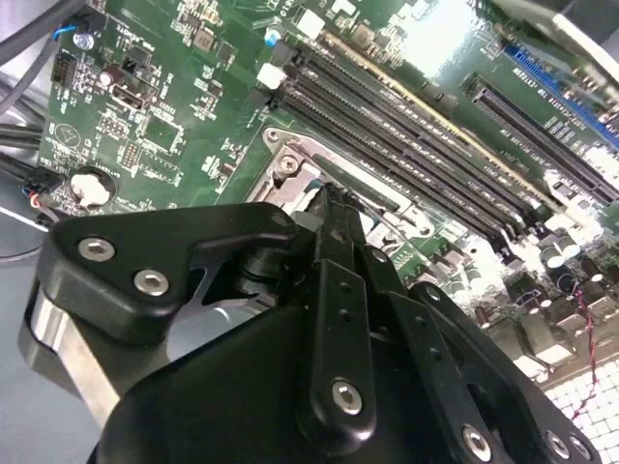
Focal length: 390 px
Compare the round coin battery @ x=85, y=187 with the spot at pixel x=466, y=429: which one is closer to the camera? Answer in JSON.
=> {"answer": "spot at pixel x=466, y=429"}
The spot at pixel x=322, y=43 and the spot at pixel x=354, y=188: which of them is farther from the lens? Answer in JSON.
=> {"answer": "spot at pixel x=354, y=188"}
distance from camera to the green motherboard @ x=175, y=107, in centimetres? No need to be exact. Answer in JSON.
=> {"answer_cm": 17}
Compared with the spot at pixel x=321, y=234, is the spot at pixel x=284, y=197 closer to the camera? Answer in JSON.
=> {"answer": false}
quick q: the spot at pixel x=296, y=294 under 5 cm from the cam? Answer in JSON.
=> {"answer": false}
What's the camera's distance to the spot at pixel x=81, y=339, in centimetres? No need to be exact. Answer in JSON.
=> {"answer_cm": 7}
